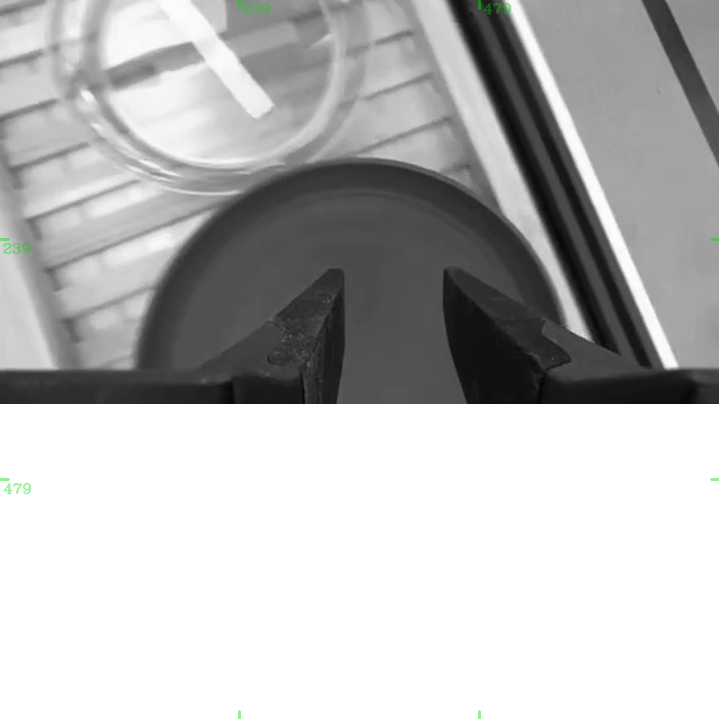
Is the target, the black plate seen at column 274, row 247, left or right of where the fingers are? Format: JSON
{"answer": "left"}

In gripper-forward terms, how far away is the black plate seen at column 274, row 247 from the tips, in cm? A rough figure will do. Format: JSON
{"answer_cm": 9}

